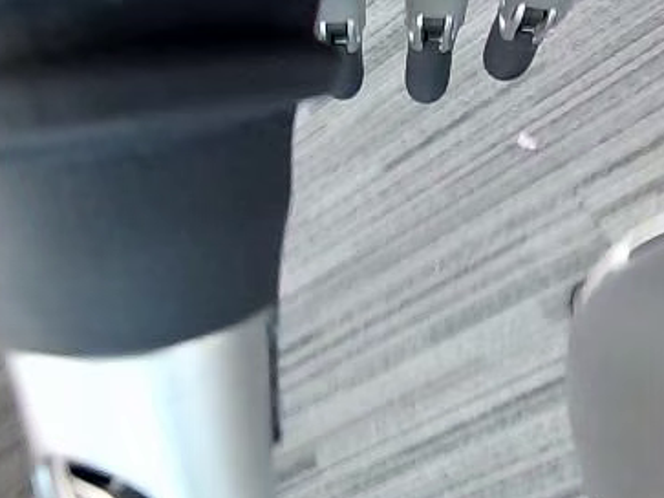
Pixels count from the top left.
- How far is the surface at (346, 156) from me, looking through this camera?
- Somewhere near 27.1 inches.
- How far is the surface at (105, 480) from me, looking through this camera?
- Somewhere near 2.5 inches.
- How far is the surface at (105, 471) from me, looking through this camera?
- Somewhere near 2.5 inches.
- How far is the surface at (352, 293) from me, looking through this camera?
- Somewhere near 26.7 inches.
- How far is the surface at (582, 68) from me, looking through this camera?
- Somewhere near 22.8 inches.
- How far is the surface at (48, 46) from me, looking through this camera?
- Somewhere near 1.9 inches.
